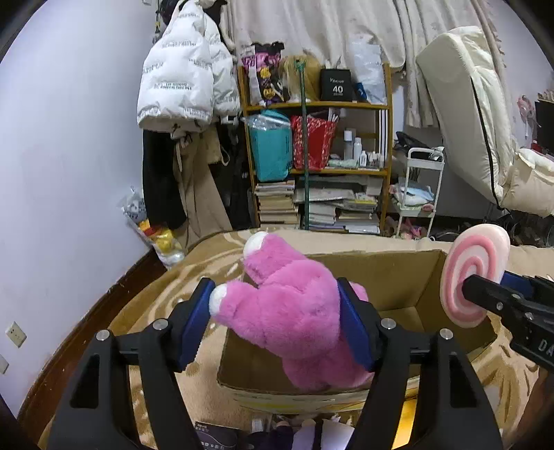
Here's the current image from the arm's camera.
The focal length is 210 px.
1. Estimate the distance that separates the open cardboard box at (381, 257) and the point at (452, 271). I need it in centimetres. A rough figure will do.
10 centimetres
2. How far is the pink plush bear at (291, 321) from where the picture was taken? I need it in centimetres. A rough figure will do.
9 centimetres
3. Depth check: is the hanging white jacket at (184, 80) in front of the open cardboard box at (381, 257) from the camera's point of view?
No
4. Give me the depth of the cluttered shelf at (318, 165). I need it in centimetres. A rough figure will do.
97 centimetres
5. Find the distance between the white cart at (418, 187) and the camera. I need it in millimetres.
880 millimetres
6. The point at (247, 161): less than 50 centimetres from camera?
No
